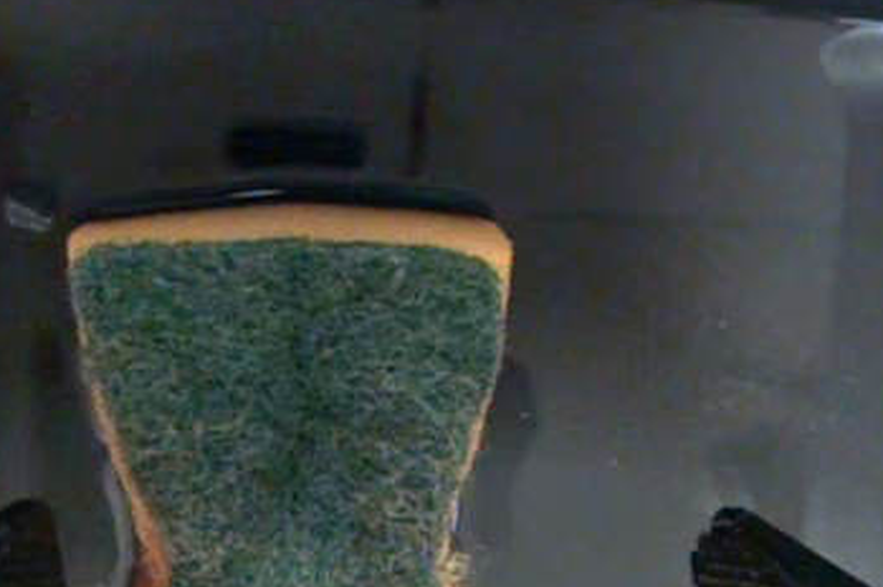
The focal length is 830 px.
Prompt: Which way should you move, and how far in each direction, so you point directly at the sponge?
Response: left by 0.9 centimetres, up by 2.5 centimetres

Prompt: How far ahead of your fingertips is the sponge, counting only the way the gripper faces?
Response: approximately 1.0 centimetres

